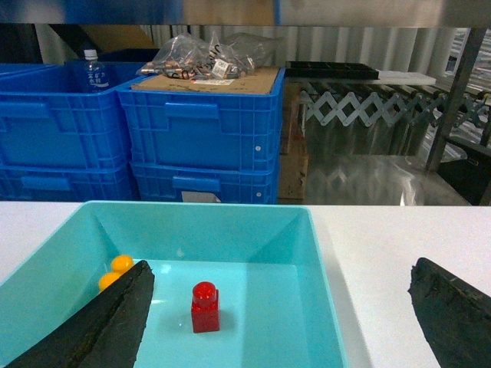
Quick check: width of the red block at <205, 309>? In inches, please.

1.2 in

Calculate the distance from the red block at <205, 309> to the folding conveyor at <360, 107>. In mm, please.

1377 mm

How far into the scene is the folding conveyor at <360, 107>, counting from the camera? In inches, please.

58.0 in

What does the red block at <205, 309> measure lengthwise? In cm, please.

6.0 cm

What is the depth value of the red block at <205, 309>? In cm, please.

34.6 cm

